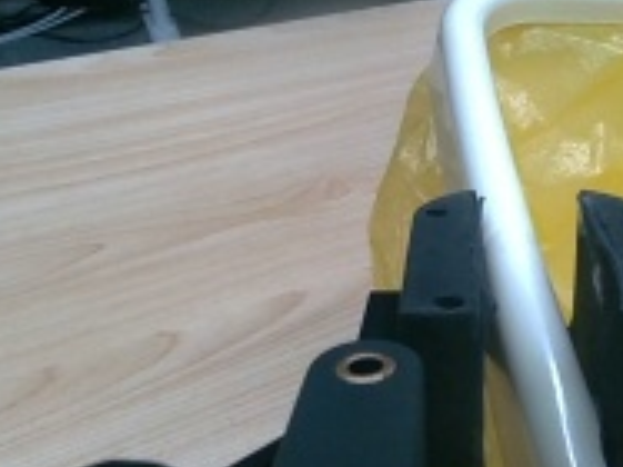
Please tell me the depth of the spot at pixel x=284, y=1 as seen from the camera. Roughly 194.3 centimetres.
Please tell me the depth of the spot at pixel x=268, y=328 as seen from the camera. Roughly 28.8 centimetres.
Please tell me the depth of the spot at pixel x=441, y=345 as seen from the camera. Roughly 7.4 centimetres.
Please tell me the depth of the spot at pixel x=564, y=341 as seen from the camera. Roughly 8.6 centimetres.
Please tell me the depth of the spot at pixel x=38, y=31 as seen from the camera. Roughly 186.4 centimetres.
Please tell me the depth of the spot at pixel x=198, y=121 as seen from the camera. Roughly 39.9 centimetres.
